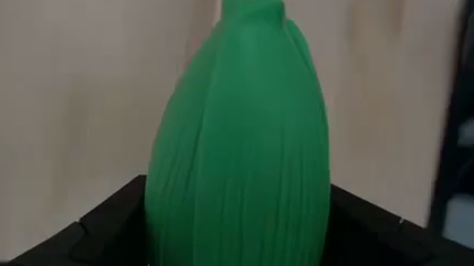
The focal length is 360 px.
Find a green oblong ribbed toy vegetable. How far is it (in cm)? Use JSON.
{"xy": [238, 187], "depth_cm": 7.3}
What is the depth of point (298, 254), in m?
0.077
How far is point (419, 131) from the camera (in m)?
0.265
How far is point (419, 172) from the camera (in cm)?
26.9
